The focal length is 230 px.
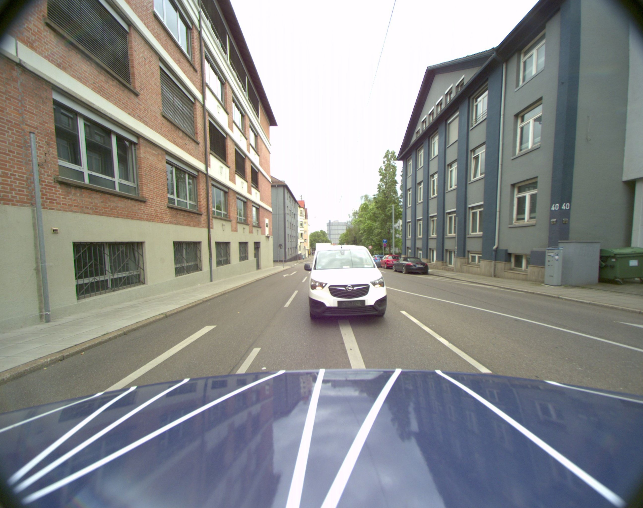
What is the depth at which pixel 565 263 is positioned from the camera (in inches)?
380

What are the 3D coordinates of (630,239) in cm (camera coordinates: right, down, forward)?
(1324, -71, 970)

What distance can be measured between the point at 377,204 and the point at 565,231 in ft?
124

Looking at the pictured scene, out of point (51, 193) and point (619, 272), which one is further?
point (619, 272)

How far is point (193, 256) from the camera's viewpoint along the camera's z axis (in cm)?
1152

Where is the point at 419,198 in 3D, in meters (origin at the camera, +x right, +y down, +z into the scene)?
(10.67, -6.42, 24.83)

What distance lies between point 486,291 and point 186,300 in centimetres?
1261

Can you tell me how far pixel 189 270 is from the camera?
1104cm

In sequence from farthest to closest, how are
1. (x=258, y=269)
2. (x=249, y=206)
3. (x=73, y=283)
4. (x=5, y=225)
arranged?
(x=258, y=269), (x=249, y=206), (x=73, y=283), (x=5, y=225)

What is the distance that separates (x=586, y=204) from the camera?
9854 mm

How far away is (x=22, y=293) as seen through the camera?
15.9 ft

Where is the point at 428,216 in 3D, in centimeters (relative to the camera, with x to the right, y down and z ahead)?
(1038, -392, 2229)

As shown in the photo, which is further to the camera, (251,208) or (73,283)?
(251,208)

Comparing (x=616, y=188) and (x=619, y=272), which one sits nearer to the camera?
(x=619, y=272)

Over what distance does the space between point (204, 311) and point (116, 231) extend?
3.69 m

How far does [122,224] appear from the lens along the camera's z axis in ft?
23.9

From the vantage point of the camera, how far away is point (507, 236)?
12864 mm

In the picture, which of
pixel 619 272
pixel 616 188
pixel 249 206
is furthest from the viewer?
pixel 249 206

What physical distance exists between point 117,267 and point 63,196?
2582 mm

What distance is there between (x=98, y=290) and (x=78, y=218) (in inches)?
83.6

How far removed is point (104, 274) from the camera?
6933 millimetres

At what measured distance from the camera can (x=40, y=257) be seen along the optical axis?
504 centimetres

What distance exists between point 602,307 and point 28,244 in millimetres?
15126
